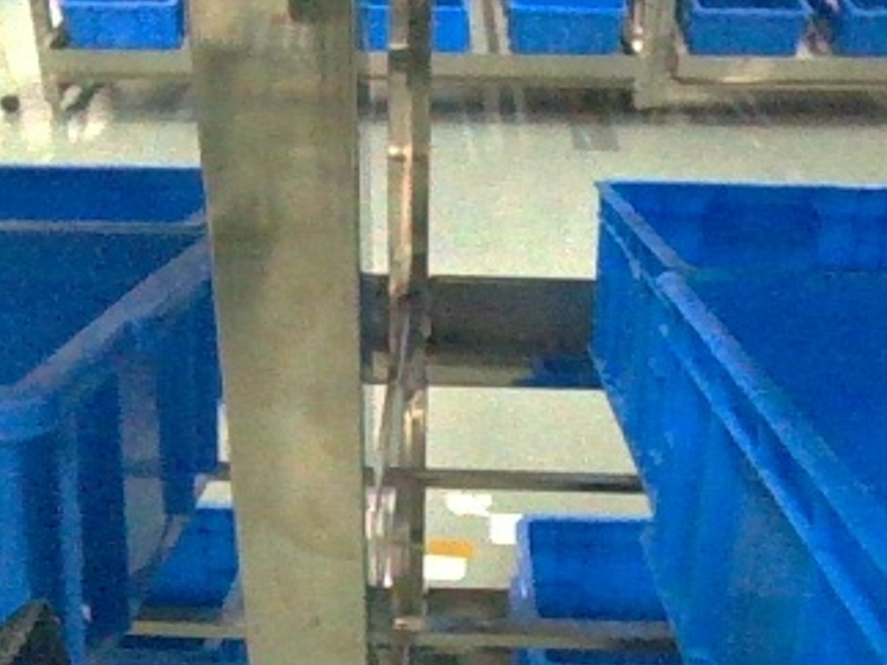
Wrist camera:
How far does the shelf post at column 262, row 397 sit from the gripper fingertips? A rough figure will do. Spell it out. Eight inches.
